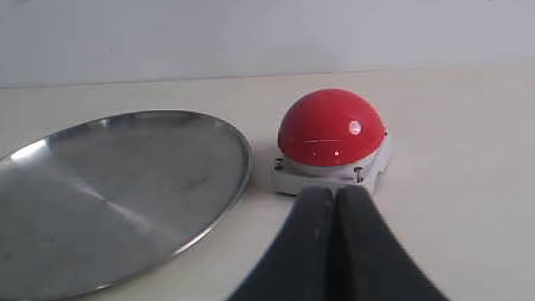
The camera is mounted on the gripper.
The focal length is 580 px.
Q: What depth does the camera see the red button at <330, 128> at? Roughly is fine. Use a full sentence.
A: The red button at <330, 128> has a depth from the camera of 46 centimetres.
Q: How wide is the red button at <330, 128>, so I know how far to open the claw? Roughly is fine. Use a full sentence.
A: The red button at <330, 128> is approximately 9 centimetres in width.
